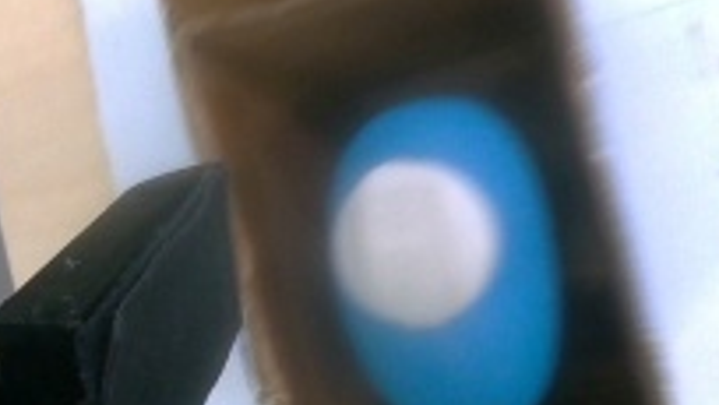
Judging by depth only, is point (456, 29) nearer to the viewer than the box at (262, 26)? No
How far away from the viewer does point (678, 332) sit? Roughly is fine. The camera is 32cm from point (678, 332).
What distance separates point (213, 135) from the camera? Roughly is fine. 20cm.
Tell me the distance between the box at (262, 26) and point (213, 135). Roughly is fine. Somewhere around 3cm.
Distance of point (47, 174) from the lens? Roughly is fine. 42cm or so.
